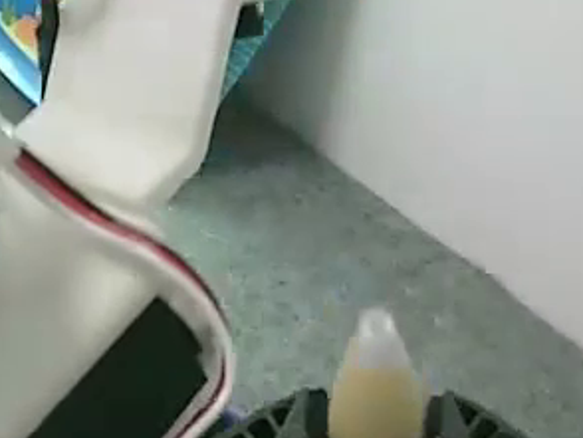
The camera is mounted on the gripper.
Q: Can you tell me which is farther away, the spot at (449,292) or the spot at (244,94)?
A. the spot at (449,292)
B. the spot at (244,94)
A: B. the spot at (244,94)
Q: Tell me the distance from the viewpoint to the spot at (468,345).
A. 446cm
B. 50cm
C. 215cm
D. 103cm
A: B. 50cm
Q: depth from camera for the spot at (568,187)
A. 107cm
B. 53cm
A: B. 53cm
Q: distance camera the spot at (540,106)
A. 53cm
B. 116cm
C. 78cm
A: A. 53cm
